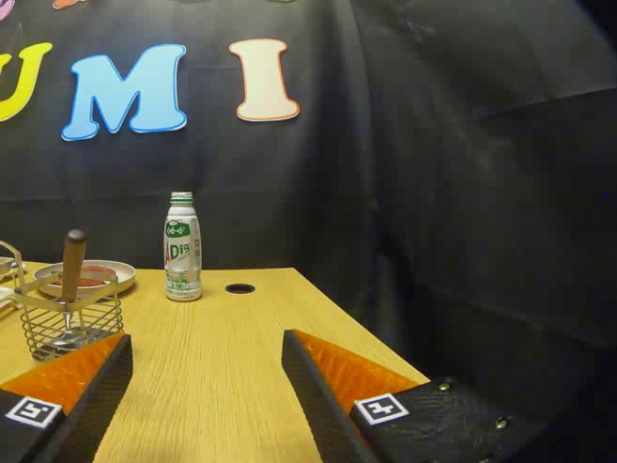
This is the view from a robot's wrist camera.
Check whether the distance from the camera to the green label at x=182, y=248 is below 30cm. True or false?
False

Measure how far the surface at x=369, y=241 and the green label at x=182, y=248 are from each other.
About 52.7cm apart.

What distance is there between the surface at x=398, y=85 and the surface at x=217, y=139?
approx 49.1cm

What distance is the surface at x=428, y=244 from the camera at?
I'd estimate 64.1cm.

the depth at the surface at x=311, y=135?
Depth: 75.3cm.

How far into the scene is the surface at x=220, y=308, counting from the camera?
Close to 42.7cm.

